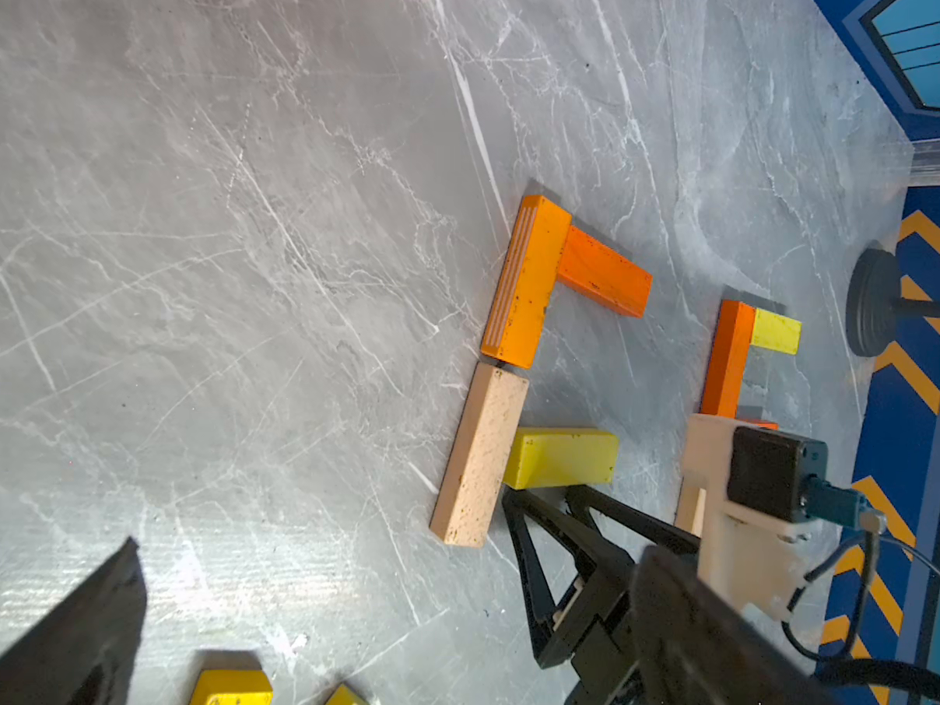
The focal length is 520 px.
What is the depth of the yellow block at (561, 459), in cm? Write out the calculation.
Actual span ≈ 3.4 cm
Edge pixels: (561, 428), (561, 486)
Apparent span = 486 - 428 = 58 px
Distance from the camera = focal length * actual span / apparent span = 520 * 3.4 / 58 = 30.5 cm
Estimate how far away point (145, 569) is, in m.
0.205
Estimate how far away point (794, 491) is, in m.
0.209
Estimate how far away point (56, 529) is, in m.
0.187
